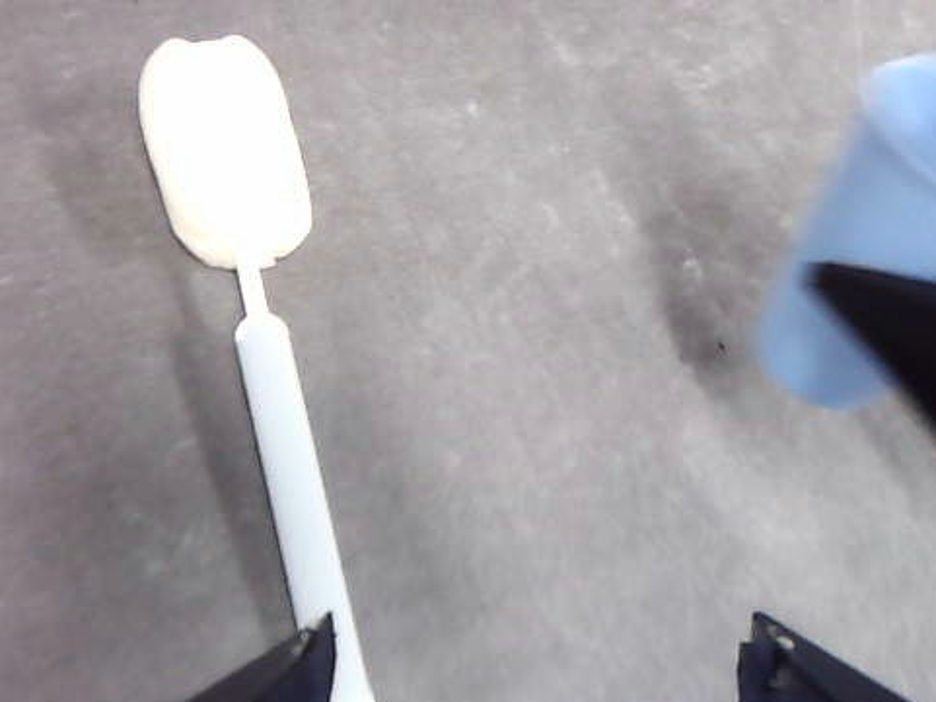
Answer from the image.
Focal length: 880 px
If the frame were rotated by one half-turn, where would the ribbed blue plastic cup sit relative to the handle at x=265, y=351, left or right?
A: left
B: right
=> A
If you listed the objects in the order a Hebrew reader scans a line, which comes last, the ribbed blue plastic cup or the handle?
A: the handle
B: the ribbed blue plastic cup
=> A
